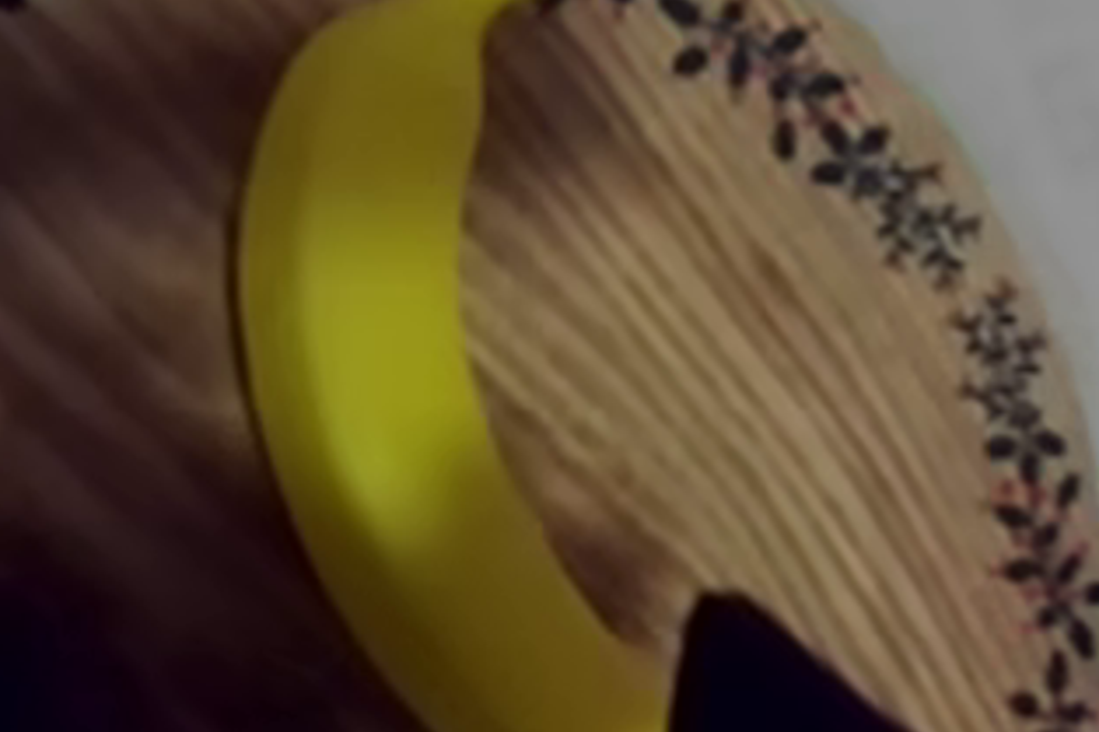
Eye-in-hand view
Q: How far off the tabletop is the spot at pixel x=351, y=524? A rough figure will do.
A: 1 inch.
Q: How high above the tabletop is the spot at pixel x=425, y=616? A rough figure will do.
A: 1 inch.
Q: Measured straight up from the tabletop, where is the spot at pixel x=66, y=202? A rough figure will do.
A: 0 inches.
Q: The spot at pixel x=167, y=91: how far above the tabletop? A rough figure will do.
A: 0 inches.
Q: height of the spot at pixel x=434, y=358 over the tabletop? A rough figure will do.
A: 1 inch.
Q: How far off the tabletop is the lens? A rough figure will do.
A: 8 inches.
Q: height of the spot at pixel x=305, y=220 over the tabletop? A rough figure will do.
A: 1 inch.
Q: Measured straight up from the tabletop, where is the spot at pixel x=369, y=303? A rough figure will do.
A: 1 inch.
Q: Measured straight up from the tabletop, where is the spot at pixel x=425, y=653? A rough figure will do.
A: 1 inch.
